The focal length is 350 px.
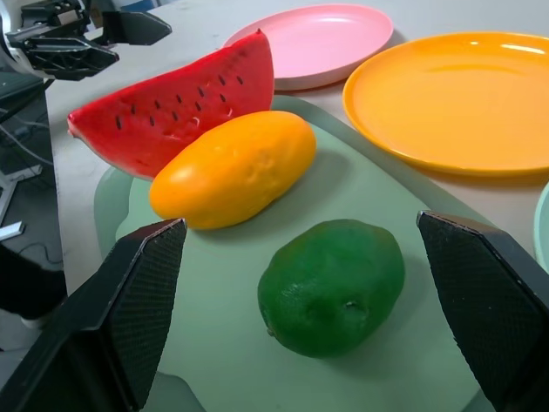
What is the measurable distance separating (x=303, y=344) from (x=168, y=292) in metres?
0.07

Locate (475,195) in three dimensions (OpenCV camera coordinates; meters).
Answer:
(0.121, -0.006, 0.207)

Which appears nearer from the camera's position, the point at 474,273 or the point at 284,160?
the point at 474,273

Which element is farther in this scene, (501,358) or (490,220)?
(490,220)

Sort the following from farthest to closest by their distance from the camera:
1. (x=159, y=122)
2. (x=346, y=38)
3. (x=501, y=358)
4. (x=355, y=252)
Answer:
(x=346, y=38) → (x=159, y=122) → (x=355, y=252) → (x=501, y=358)

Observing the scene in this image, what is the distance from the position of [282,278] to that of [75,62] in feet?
0.75

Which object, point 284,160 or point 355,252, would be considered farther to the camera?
point 284,160

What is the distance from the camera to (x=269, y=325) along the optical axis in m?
0.14

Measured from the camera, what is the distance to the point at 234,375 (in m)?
0.16

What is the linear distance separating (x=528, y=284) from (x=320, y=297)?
0.08 meters

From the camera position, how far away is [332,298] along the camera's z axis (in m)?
0.14

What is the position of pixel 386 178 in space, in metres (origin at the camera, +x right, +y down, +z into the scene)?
(0.075, -0.018, 0.231)

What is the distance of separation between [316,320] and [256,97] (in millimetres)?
192

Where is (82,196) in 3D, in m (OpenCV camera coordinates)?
(-0.165, -0.008, 0.291)

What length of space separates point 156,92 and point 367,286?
18.7 centimetres

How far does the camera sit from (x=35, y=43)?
0.25 meters

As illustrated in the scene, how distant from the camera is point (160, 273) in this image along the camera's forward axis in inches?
3.10

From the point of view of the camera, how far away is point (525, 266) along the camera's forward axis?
0.217 feet

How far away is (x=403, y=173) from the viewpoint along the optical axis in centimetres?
23.2

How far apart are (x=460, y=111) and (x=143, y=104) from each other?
232mm

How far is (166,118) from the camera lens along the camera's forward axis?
23.9 cm

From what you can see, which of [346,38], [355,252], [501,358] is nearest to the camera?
[501,358]

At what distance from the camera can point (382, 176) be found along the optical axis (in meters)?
0.23
